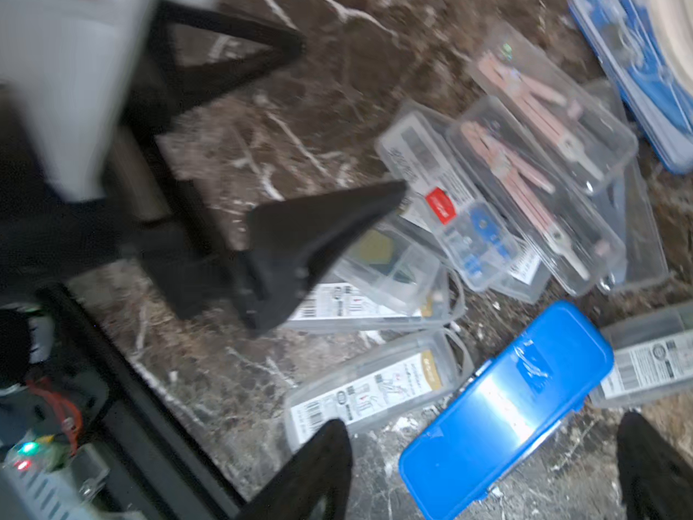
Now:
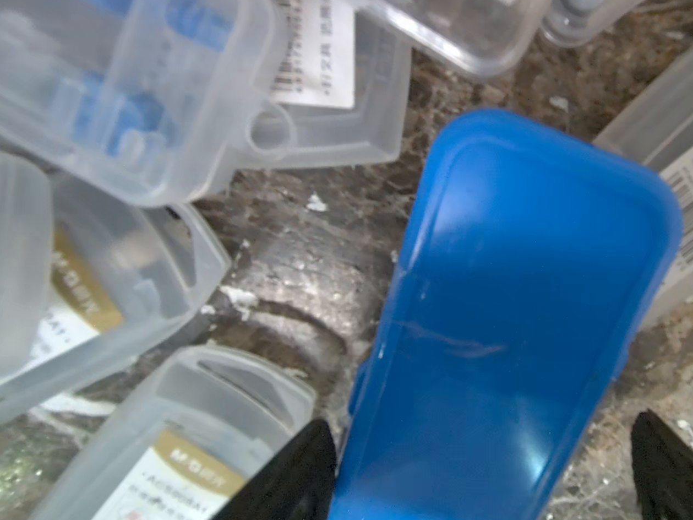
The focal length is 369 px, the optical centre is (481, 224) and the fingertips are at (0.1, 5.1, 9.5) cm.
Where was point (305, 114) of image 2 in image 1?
[514, 280]
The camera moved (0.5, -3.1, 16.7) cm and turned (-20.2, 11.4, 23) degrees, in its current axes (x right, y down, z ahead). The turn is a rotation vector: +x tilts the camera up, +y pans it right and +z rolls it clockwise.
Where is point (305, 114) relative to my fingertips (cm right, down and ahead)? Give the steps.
Same point in image 1: (514, 280)
Lens distortion: small
Corrected for the turn = (514, 280) rotated by (20.2, -11.4, -23) degrees = (435, 149)
Parallax in x = 435 - 305 = 130 px
Pixels from centre = 435 - 481 = -46 px
Depth = (focal length * move right - pixels from centre * move ahead) / parallax = (369 * 0.5 - (-46) * 16.7) / 130 = (184.5 - (-768.2)) / 130 = 952.7 / 130 = 7.3 cm
Right of the camera: about -3.5 cm
Down from the camera: about -2.0 cm
Offset = (right, down, depth) - fingertips = (-3.5, -2.0, 7.3) - (0.1, 5.1, 9.5) = (-3.6, -7.1, -2.2) cm
Is that point where the fingertips would close? no
